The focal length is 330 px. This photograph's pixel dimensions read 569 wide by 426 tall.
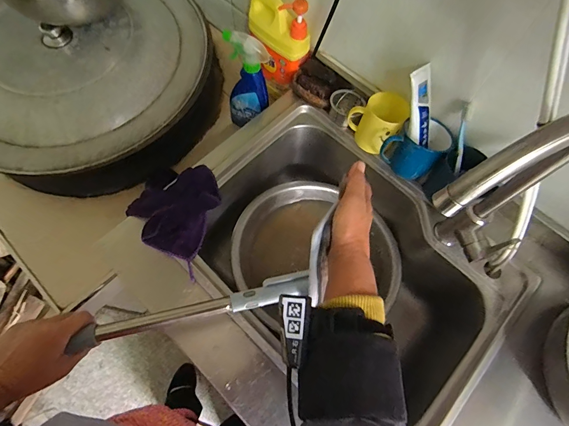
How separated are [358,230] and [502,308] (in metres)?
0.39

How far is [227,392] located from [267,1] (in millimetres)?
718

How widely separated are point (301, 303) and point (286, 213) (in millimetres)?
450

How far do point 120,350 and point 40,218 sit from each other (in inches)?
29.20

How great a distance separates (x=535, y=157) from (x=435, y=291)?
0.53 m

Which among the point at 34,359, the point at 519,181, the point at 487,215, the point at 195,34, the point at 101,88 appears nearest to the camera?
the point at 34,359

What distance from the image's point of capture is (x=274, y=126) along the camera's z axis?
27.26 inches

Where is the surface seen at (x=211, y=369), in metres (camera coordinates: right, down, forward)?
(-0.116, 0.251, 0.526)

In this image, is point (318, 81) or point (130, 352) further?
point (130, 352)

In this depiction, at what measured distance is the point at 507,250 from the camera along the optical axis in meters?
0.55

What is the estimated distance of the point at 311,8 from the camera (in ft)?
2.12

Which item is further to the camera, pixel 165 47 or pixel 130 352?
pixel 130 352

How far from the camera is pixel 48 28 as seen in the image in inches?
26.40

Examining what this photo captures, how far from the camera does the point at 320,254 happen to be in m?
0.40

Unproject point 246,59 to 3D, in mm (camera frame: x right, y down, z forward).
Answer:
(-73, -291, 620)

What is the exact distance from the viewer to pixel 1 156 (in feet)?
2.13

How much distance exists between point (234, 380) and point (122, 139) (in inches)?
19.89

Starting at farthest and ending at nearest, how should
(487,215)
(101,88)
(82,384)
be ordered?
(82,384) > (101,88) > (487,215)

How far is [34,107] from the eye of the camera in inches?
25.48

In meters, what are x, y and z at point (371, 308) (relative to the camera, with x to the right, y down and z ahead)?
(0.087, 0.095, 0.328)

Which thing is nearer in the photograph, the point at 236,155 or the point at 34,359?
the point at 34,359

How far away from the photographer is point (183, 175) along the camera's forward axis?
0.62 m

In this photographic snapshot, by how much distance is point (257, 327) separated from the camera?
1.774 ft
